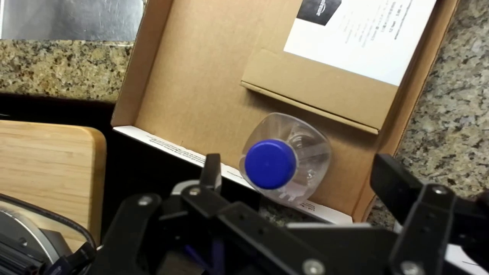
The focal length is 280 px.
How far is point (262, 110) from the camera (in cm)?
35.0
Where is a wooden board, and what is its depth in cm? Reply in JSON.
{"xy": [51, 153], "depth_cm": 30.9}
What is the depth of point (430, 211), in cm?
9.4
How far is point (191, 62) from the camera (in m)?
0.377
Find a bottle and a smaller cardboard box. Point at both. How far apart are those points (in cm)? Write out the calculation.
Bottle: pixel (285, 157), depth ≈ 16.3 cm
Smaller cardboard box: pixel (335, 47), depth ≈ 30.1 cm
Gap in the image plane ≈ 13.1 cm
Depth gap = 30.1 - 16.3 = 13.8 cm
Straight-line distance = sqrt(gap in the image plane^2 + depth gap^2) = sqrt(13.1^2 + 13.8^2) = 19.0 cm
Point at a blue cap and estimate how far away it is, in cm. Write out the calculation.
Position in the image: (270, 164)
Opposite edges: (244, 164), (295, 164)
Span in the image = 295 - 244 = 51 px
Real span ≈ 3.0 cm
Distance = focal length * real span / span in the image = 280 * 3.0 / 51 = 16.5 cm
